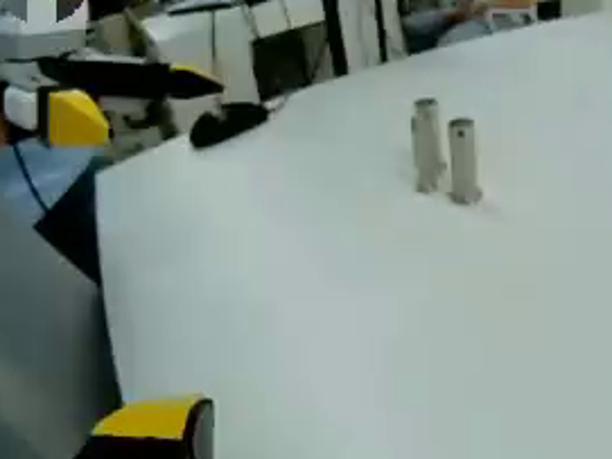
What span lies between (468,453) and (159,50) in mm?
2074

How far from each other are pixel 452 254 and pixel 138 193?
36.6cm

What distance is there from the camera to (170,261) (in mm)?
388

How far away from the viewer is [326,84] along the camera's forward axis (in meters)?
0.71

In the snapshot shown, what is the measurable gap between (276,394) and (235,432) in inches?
1.25

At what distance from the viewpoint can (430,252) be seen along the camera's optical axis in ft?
1.04

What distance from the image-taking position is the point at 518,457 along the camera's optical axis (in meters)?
0.18

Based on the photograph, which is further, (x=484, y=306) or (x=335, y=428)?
(x=484, y=306)

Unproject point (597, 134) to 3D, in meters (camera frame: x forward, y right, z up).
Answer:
(0.399, 0.283, 0.094)

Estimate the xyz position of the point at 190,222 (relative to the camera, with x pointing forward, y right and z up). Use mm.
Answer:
(435, -108, 5)

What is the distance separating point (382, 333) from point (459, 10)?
7.389 feet

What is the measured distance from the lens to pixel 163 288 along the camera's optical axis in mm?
357

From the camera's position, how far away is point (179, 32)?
194.4cm

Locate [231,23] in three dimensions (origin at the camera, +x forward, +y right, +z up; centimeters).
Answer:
(188.1, -35.8, 84.2)

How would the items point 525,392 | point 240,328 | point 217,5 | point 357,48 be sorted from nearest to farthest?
point 525,392, point 240,328, point 217,5, point 357,48

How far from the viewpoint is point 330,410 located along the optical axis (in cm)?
23.1

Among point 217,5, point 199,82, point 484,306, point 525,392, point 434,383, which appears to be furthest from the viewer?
point 217,5

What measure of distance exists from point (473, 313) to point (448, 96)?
37.9 centimetres

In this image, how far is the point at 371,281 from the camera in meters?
0.31

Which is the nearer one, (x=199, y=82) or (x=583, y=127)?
(x=199, y=82)

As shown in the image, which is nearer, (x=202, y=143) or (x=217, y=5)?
(x=202, y=143)

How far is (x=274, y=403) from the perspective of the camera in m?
0.24

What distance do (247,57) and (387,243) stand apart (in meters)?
1.78
